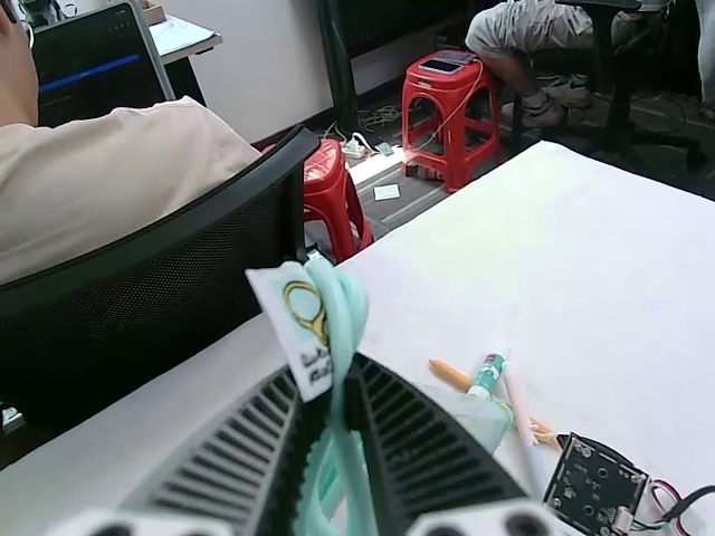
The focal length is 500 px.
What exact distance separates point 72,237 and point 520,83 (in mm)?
1869

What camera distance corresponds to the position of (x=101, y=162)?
21.71 inches

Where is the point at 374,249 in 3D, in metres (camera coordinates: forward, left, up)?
(0.684, -0.022, 0.029)

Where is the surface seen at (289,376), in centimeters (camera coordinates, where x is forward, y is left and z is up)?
(11.8, 1.6, -2.5)

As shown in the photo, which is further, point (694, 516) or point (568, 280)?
point (568, 280)

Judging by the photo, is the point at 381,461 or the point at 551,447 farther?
the point at 551,447

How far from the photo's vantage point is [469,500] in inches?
3.31

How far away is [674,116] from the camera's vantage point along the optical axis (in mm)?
2111

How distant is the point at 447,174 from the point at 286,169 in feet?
5.048

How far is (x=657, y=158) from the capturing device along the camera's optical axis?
195.2cm

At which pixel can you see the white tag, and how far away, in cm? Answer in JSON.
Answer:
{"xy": [292, 326], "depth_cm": 11.6}

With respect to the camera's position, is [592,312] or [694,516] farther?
[592,312]

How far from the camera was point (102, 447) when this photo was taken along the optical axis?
1.767 ft

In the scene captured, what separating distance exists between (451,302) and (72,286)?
0.401 meters

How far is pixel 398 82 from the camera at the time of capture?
2.765 meters

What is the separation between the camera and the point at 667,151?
6.457ft

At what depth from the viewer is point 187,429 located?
20.94 inches

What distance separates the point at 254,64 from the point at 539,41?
130.8cm
